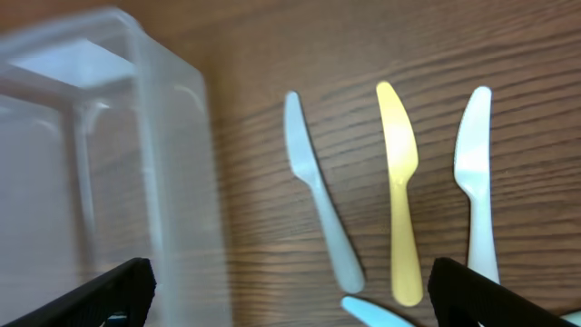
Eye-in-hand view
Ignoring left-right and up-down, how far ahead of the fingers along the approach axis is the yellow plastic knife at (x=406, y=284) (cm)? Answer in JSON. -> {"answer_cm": 9.8}
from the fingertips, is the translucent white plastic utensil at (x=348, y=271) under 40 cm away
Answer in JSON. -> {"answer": true}
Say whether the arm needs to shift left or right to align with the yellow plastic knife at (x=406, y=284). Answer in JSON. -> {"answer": "right"}
